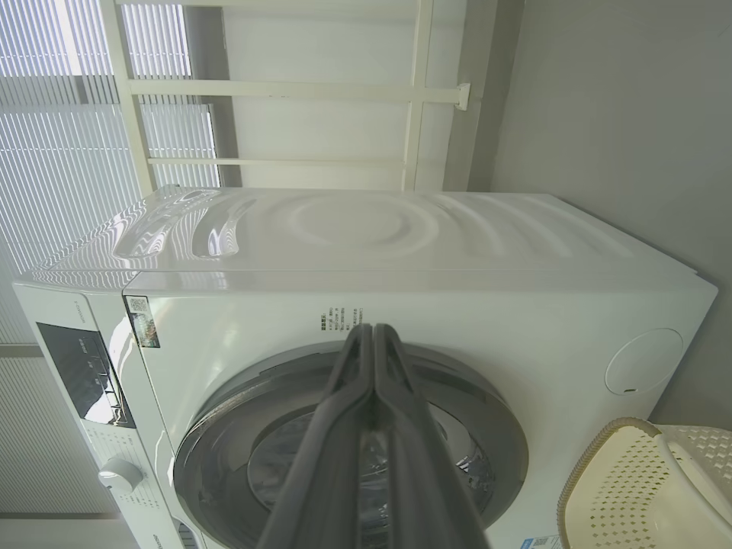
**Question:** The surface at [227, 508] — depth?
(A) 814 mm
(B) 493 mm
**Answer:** (B)

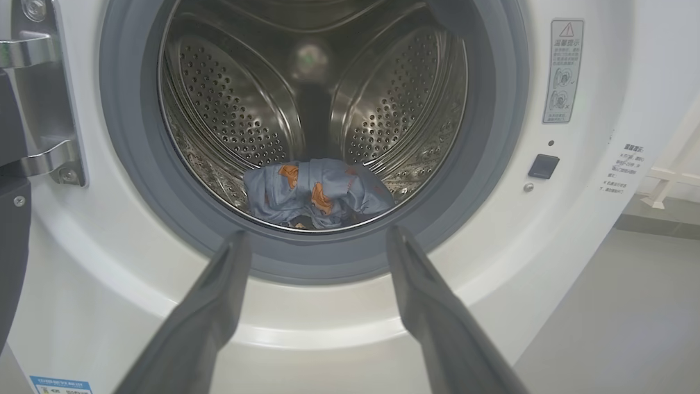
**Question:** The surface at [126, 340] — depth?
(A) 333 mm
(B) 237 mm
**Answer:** (A)

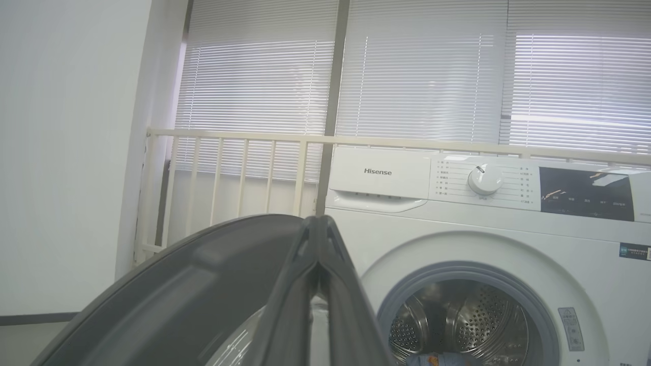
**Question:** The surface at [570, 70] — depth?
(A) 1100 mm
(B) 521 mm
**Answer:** (A)

